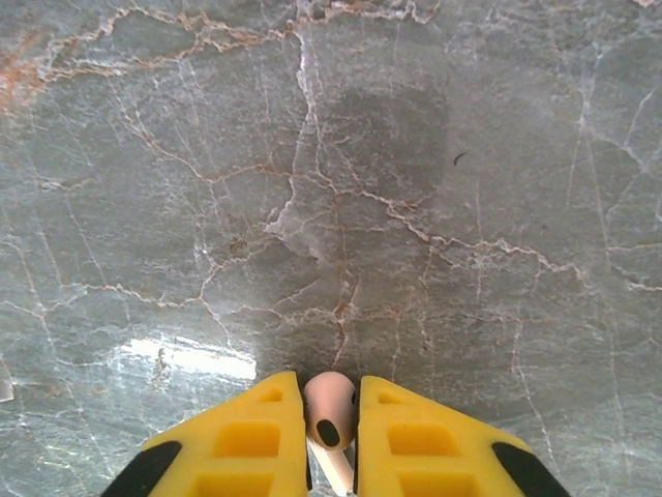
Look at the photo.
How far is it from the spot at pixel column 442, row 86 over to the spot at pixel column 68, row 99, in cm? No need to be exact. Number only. 8
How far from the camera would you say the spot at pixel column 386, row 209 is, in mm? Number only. 84
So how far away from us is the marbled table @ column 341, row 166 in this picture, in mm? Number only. 82
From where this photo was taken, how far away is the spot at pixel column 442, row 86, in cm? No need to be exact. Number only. 8
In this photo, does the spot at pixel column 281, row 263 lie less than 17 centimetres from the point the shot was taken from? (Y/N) Y
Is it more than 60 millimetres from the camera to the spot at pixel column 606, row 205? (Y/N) Y
